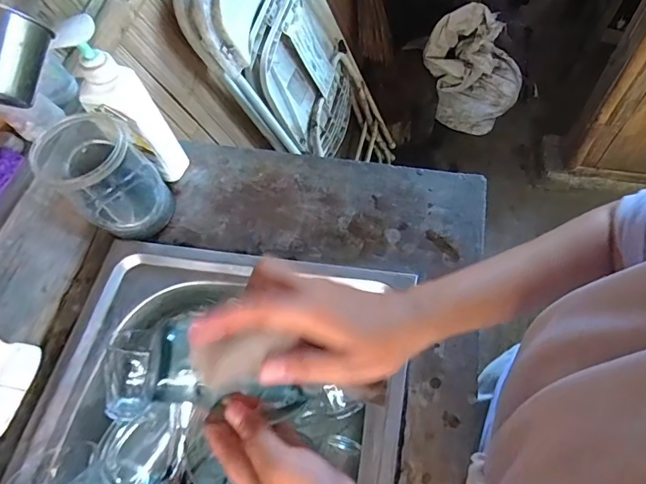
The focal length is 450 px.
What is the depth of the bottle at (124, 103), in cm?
55.5
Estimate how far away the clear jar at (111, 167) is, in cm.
56.2
